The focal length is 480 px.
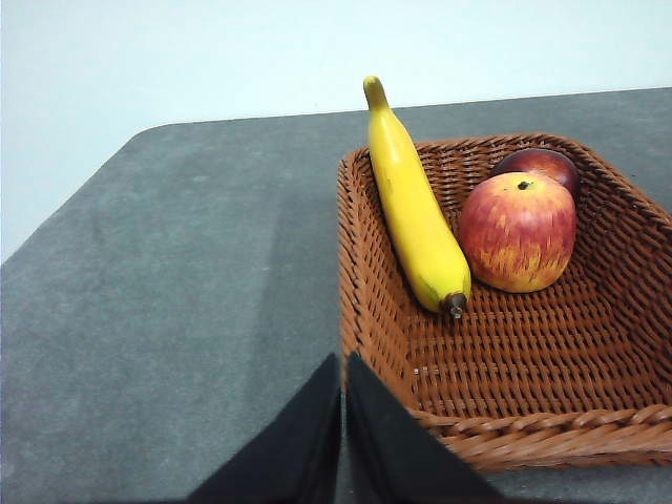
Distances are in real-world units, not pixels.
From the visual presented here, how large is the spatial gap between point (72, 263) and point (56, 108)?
0.405 metres

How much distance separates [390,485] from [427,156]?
1.161 ft

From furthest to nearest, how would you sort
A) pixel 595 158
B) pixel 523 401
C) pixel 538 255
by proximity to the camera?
pixel 595 158
pixel 538 255
pixel 523 401

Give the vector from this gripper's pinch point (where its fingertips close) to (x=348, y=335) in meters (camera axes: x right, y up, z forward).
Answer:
(0.001, -0.007, 0.090)

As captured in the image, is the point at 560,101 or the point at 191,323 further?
the point at 560,101

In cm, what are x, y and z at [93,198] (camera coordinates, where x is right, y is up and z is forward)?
(-25.6, 5.5, 49.1)

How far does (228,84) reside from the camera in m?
0.669

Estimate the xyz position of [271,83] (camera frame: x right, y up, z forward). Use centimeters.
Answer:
(-10.2, 23.8, 67.1)

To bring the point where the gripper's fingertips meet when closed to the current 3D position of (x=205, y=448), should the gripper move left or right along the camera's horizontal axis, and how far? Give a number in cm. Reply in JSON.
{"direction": "left", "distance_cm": 7.0}

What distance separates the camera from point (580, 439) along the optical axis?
0.169m

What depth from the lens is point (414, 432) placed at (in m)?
0.083

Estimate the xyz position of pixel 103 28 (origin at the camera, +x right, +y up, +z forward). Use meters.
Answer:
(-0.316, 0.294, 0.629)

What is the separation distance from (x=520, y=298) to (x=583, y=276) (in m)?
0.051

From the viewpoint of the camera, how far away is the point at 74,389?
0.901 ft

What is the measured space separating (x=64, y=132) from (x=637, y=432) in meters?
0.771

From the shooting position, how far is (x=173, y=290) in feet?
1.148

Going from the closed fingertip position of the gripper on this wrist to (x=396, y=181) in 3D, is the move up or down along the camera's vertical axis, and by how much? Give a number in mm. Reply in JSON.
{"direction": "up", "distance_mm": 81}

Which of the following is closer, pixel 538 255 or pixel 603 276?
pixel 538 255

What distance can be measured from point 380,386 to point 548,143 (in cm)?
35.1

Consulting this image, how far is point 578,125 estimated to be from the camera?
594mm

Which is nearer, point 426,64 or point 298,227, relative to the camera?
point 298,227

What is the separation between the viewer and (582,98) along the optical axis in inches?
27.02

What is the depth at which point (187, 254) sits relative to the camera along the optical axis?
0.390 m

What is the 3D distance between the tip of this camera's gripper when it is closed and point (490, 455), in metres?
0.080

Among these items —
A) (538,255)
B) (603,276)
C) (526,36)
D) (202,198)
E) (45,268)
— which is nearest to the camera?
(538,255)

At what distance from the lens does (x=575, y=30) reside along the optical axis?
66.1 centimetres

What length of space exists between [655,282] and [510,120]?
41.2 cm
